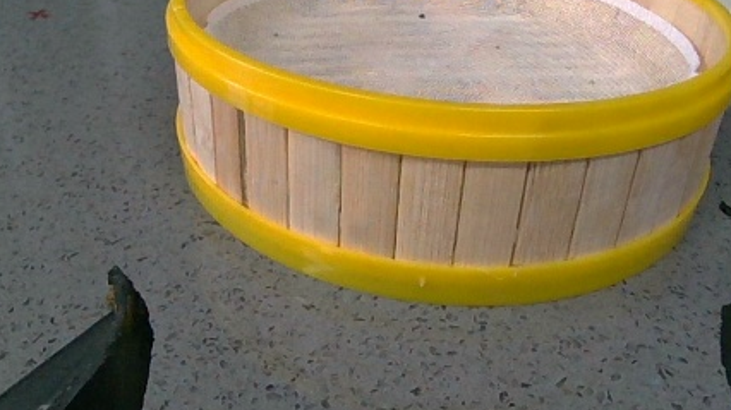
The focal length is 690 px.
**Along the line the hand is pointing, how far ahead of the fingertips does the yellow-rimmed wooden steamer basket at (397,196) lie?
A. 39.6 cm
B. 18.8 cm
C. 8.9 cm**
C

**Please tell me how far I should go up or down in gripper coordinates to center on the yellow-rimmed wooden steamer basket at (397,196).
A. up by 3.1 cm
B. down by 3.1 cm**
B

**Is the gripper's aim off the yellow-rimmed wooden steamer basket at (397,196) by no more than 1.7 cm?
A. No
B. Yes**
A

